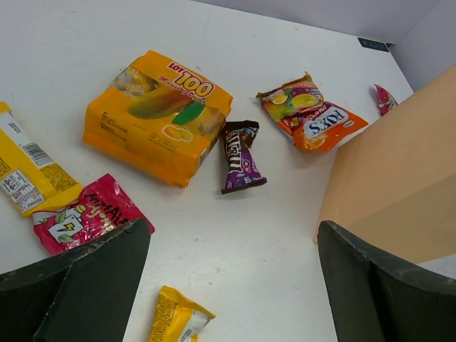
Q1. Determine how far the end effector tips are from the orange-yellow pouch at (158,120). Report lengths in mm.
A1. 252

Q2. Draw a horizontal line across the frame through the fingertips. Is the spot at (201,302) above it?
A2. No.

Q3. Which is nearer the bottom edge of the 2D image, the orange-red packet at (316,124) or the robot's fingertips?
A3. The robot's fingertips.

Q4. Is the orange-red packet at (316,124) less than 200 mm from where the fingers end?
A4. No.

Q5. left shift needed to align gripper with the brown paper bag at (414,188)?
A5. No.

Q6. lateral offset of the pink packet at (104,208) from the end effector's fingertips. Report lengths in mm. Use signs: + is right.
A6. -151

